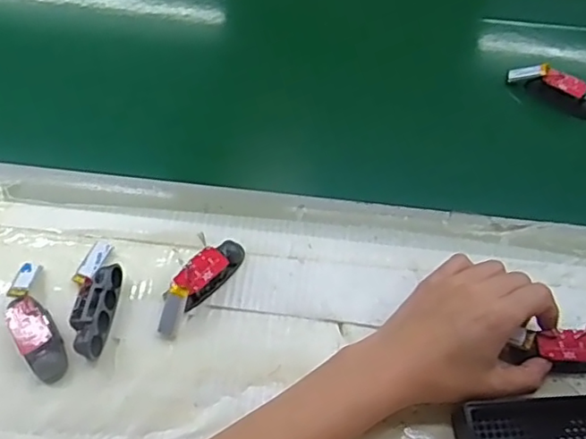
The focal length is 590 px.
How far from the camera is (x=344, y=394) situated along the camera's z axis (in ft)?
1.126

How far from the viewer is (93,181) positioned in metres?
0.466

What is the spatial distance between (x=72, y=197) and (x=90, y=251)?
5.8cm

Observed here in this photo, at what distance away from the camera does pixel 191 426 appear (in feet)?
1.212

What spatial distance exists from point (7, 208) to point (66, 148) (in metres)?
0.497

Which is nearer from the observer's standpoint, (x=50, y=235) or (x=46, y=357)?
(x=46, y=357)

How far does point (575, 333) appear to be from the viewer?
37.7cm

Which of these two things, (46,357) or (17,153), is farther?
(17,153)

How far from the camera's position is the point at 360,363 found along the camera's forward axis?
1.160ft

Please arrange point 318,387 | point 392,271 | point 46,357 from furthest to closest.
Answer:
point 392,271, point 46,357, point 318,387

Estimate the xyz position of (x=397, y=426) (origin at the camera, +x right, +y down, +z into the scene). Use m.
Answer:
(0.065, 0.127, 0.369)

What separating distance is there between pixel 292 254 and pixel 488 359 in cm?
15.2

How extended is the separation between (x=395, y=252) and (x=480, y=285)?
7.6 centimetres

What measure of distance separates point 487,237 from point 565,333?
88 millimetres

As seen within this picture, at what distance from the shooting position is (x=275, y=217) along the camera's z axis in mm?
450

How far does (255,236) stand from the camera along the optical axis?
436mm

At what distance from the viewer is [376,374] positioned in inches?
13.73

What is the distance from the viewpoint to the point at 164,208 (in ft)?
1.481

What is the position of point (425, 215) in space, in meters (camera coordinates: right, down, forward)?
(0.101, -0.004, 0.448)

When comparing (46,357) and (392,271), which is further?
(392,271)

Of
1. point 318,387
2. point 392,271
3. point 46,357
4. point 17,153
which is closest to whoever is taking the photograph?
point 318,387

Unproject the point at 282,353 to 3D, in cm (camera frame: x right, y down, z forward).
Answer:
(-0.7, 8.8, 39.3)

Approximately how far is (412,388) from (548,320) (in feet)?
0.341
